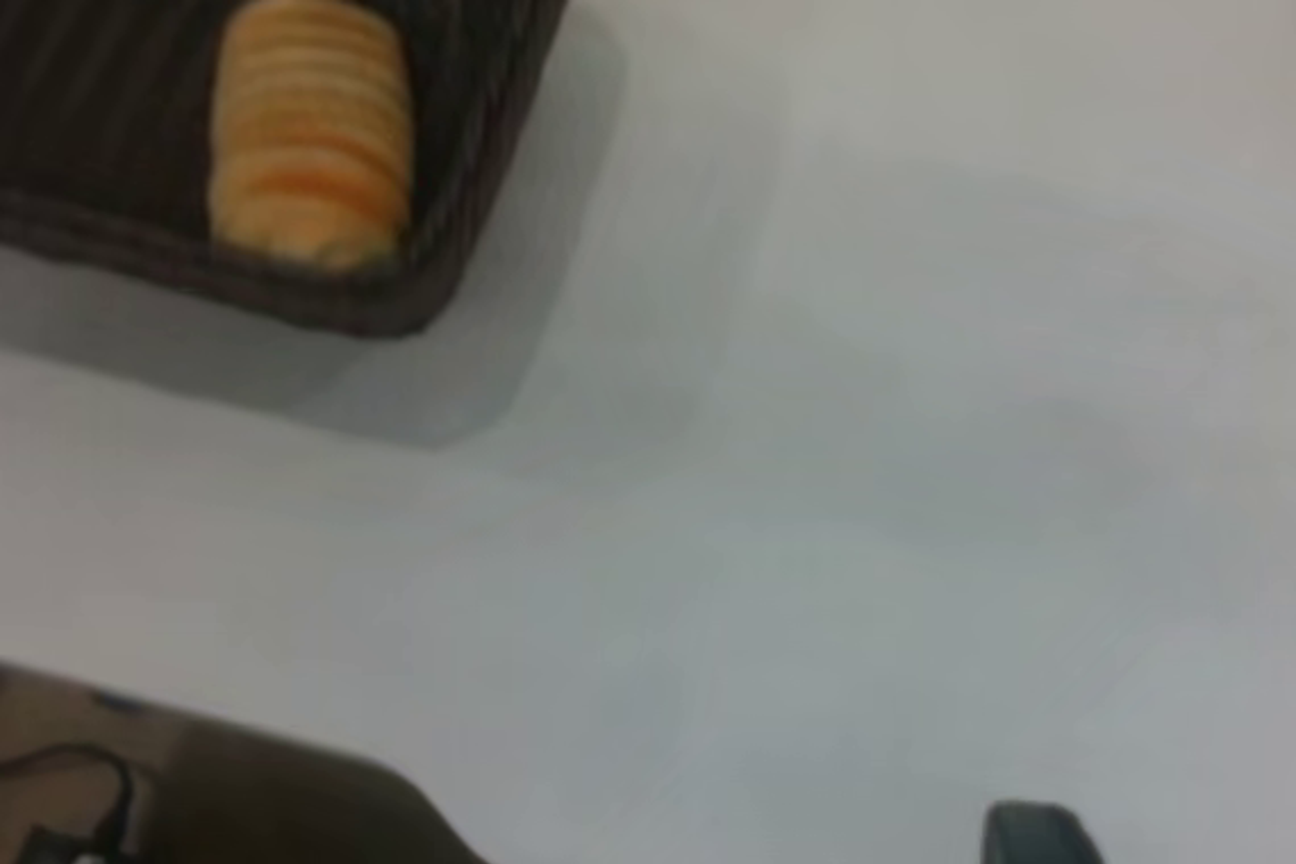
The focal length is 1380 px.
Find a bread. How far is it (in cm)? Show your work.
Pixel: (310, 101)
Edge pixels: (212, 135), (412, 135)
Size in pixels = 412 - 212 = 200 px
Physical size ≈ 6.3 cm
Depth = focal length × physical size / size in pixels = 1380 × 6.3 / 200 = 43.5 cm
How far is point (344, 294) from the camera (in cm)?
41.0
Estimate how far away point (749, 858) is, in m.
0.443
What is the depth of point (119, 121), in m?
0.518
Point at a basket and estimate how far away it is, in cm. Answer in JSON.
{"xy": [103, 78], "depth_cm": 52.3}
